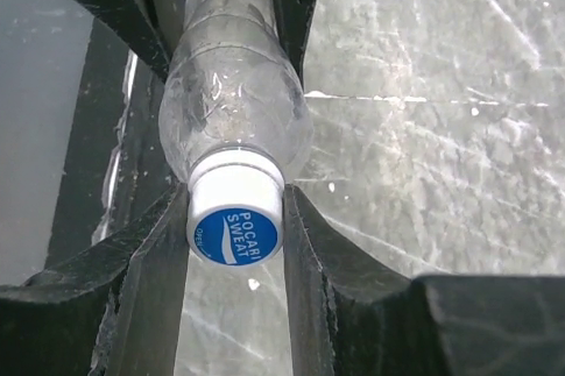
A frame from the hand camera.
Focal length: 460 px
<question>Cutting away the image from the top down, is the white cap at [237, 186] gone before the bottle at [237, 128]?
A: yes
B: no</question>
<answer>B</answer>
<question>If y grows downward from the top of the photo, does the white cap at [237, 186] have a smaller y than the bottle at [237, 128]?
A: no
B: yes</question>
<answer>A</answer>
